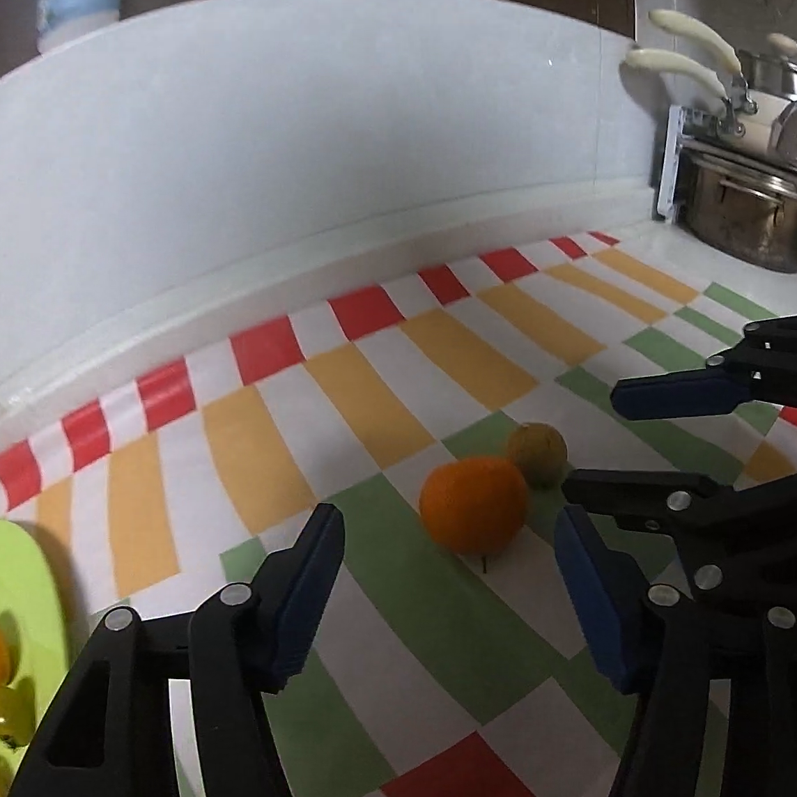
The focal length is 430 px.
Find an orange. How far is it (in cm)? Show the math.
Position in the image: (471, 500)
Edges: (419, 505), (527, 505)
Apparent size = 527 - 419 = 108 px
Physical size ~ 3.8 cm
Distance from the camera = focal length * physical size / apparent size = 430 * 3.8 / 108 = 15.1 cm
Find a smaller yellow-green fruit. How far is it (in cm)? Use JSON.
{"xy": [536, 446], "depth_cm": 17.5}
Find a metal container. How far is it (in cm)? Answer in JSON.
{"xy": [745, 210], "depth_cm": 37.2}
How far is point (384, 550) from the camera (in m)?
0.16
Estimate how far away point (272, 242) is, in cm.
26.0
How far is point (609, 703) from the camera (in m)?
0.11
